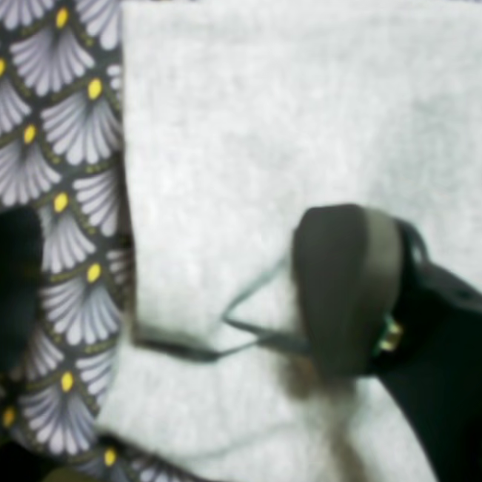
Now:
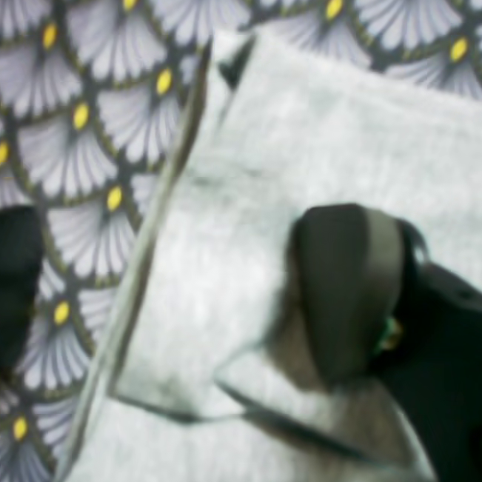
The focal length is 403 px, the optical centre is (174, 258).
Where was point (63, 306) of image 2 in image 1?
[95, 265]
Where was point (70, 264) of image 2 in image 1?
[98, 226]
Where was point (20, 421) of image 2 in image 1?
[66, 375]
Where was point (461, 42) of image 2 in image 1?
out of view
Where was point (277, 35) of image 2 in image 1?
out of view
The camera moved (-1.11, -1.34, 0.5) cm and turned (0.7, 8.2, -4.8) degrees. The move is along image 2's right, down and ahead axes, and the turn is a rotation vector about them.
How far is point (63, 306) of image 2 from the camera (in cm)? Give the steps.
In image 1: (95, 265)
Lens distortion: small
With the camera's turn undone = (95, 265) rotated by (-0.7, -8.2, 4.8) degrees = (32, 261)
Shift in y = 261 - 306 = -45 px
Pixels from centre = 261 - 258 = 3 px
Depth = (focal length × move down - pixels from centre × move ahead) / shift = (403 × (-1.34) - 3 × 0.5) / (-45) = (-540.02 - 1.5) / (-45) = -541.52 / (-45) = 12.0 cm
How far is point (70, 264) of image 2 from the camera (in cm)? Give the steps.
In image 1: (98, 226)
Lens distortion: small
With the camera's turn undone = (98, 226) rotated by (-0.7, -8.2, 4.8) degrees = (39, 221)
Shift in y = 221 - 264 = -43 px
Pixels from centre = 221 - 258 = -37 px
Depth = (focal length × move down - pixels from centre × move ahead) / shift = (403 × (-1.34) - (-37) × 0.5) / (-43) = (-540.02 - (-18.5)) / (-43) = -521.52 / (-43) = 12.1 cm
